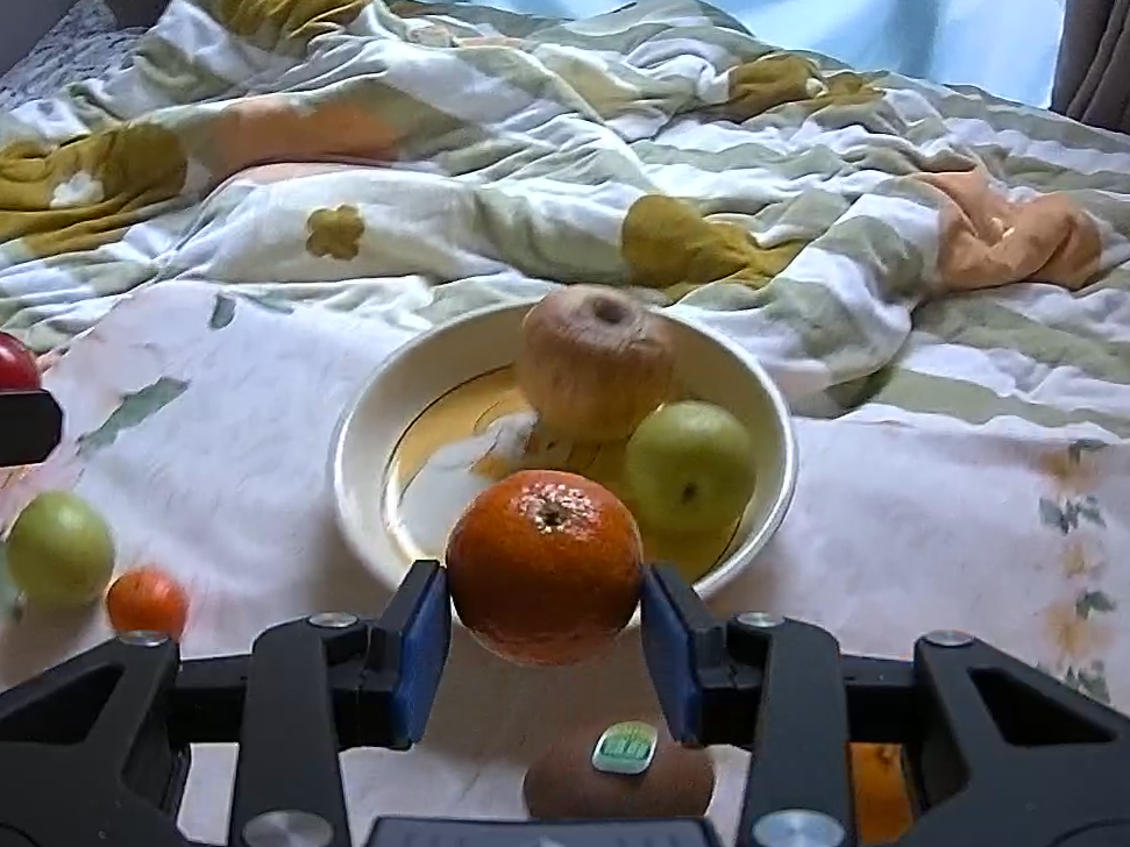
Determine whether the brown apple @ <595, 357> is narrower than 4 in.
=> yes
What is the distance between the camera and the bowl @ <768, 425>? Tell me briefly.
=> The bowl @ <768, 425> appears at a camera distance of 14.3 in.
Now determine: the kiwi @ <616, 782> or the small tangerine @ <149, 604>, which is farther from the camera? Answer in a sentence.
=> Of the kiwi @ <616, 782> and the small tangerine @ <149, 604>, the camera is farther from the small tangerine.
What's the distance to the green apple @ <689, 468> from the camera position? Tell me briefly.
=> The green apple @ <689, 468> sits 12.8 in from the camera.
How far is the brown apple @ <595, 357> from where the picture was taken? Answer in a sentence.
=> The distance between the lens and the brown apple @ <595, 357> is 13.9 in.
